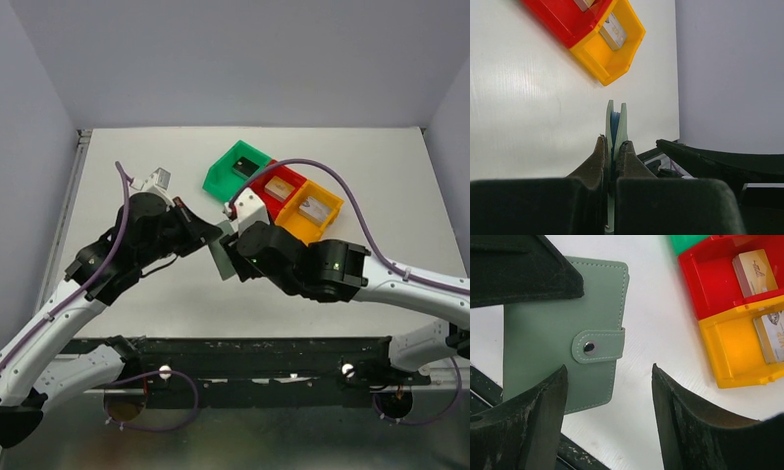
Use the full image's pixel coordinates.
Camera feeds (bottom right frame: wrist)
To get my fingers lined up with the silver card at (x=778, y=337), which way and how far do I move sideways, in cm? right 29 centimeters
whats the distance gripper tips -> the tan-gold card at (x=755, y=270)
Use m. 0.41 meters
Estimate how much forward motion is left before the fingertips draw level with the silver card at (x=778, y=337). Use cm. 19 centimeters
